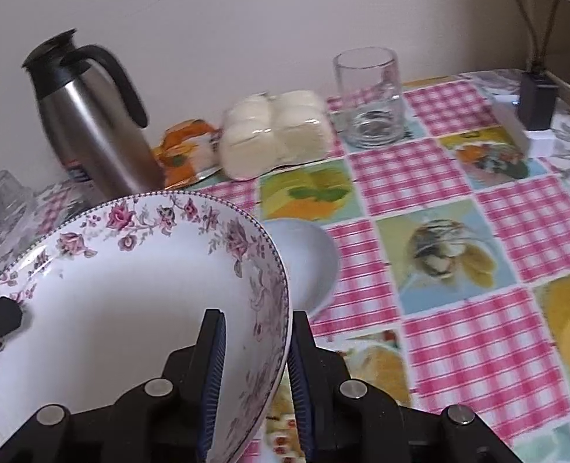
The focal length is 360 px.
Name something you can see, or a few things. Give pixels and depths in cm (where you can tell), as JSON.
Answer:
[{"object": "steel thermos jug", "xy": [92, 119], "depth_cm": 39.2}, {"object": "pale bowl", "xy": [308, 263], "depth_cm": 31.9}, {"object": "glass tumbler", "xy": [369, 94]}, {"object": "white floral plate", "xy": [128, 281], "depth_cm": 17.9}]

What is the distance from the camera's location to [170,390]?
0.240ft

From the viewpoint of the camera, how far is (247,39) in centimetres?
52.2

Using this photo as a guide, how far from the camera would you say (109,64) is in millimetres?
348

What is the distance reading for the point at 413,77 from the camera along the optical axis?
22.85 inches

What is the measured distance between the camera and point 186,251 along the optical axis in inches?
7.01

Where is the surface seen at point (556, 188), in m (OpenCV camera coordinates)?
(0.318, -0.047, 0.326)

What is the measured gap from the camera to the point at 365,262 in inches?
13.12

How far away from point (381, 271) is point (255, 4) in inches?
17.56

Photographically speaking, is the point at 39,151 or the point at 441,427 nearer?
the point at 441,427

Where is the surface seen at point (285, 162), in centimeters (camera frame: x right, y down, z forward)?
(0.1, -8.8, 45.5)

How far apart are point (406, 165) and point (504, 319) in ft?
0.724

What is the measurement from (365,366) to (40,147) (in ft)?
2.344

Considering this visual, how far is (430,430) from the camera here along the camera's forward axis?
0.224 feet

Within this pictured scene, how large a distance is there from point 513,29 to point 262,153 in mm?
569

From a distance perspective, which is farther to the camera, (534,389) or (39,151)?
(39,151)

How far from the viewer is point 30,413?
0.127 metres

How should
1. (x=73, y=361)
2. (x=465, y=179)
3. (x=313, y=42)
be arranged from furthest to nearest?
1. (x=313, y=42)
2. (x=465, y=179)
3. (x=73, y=361)
